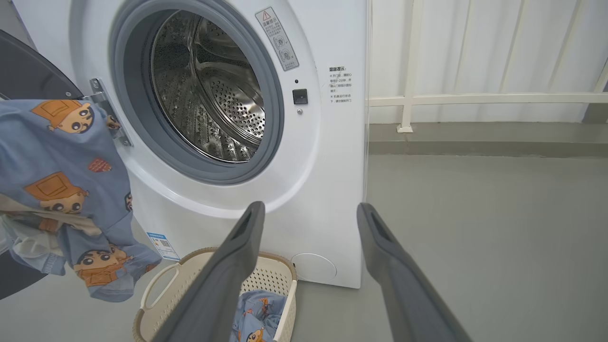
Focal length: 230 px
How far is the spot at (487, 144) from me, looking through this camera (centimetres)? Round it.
96 cm.
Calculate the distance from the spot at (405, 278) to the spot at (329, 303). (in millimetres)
539 mm.
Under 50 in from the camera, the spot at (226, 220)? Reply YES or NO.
YES.
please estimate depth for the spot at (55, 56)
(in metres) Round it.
0.39 m.
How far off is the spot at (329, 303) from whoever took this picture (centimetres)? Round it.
53 cm.
